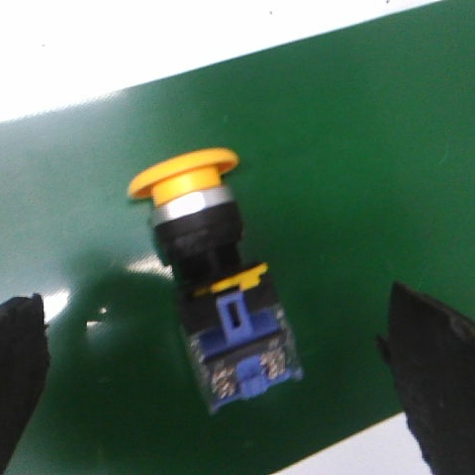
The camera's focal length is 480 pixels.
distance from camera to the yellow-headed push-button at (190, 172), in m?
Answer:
0.156m
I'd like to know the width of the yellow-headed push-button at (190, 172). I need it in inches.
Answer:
0.5in
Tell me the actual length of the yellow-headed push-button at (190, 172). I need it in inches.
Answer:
1.6in
